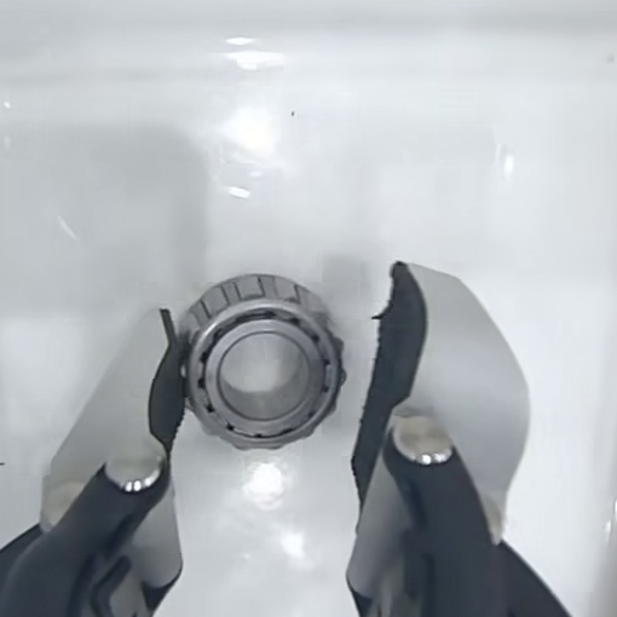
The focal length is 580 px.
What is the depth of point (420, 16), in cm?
12.2
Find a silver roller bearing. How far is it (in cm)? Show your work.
Position in the image: (261, 380)
Endpoints: (257, 273), (269, 448)
Apparent size = √((269 - 257)² + (448 - 273)²) = 175 px
Physical size ≈ 3.8 cm
Distance from the camera = focal length × physical size / apparent size = 580 × 3.8 / 175 = 12.6 cm
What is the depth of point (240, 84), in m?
0.122
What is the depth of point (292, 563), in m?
0.151
